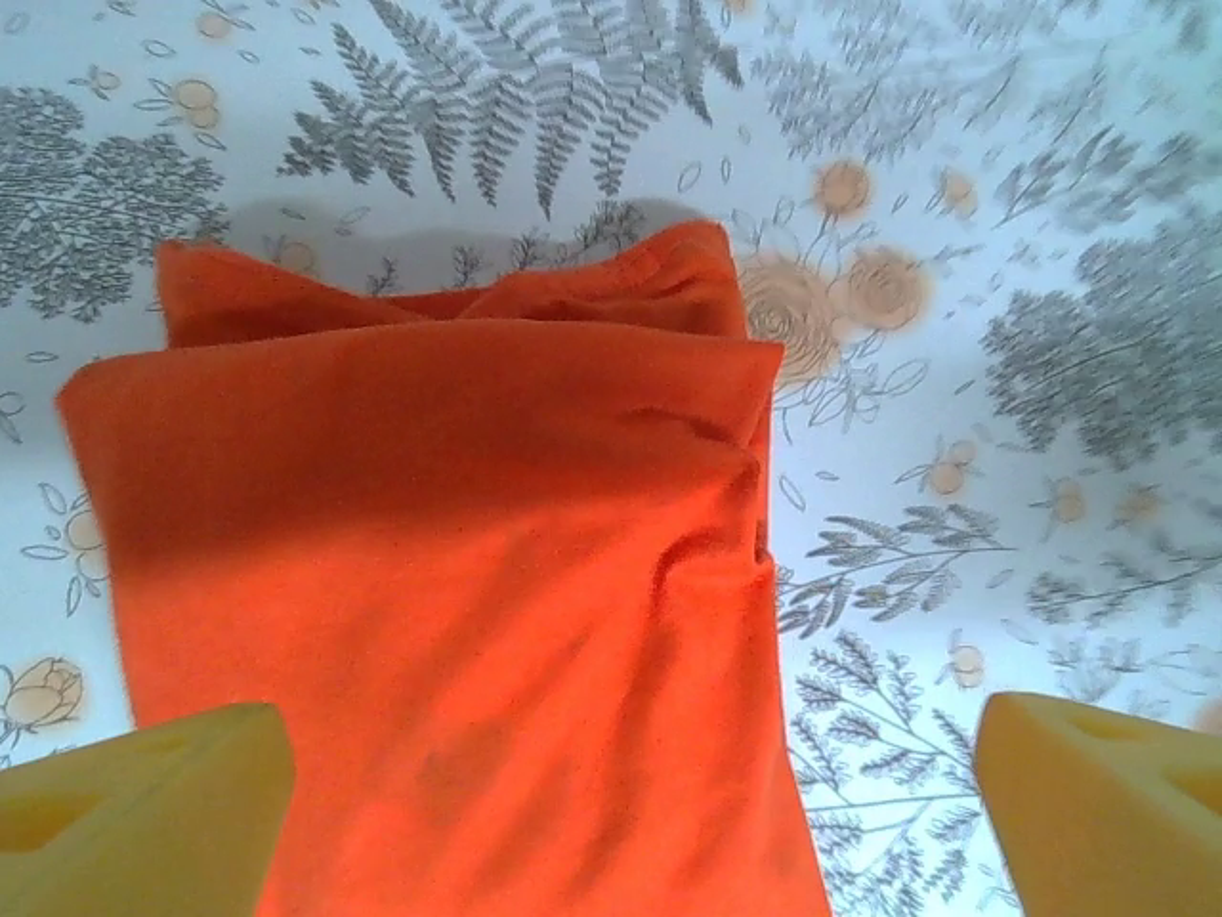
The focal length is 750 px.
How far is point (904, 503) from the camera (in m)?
0.25
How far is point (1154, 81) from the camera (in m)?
0.29
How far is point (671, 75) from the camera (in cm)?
25.4
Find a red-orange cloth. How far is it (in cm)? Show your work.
Position in the image: (451, 526)
Edge pixels: (116, 597), (772, 568)
Span in pixels = sqrt((772 - 116)**2 + (597 - 568)**2) = 657 px
Actual span ~ 15.4 cm
Depth = focal length * actual span / span in pixels = 750 * 15.4 / 657 = 17.6 cm
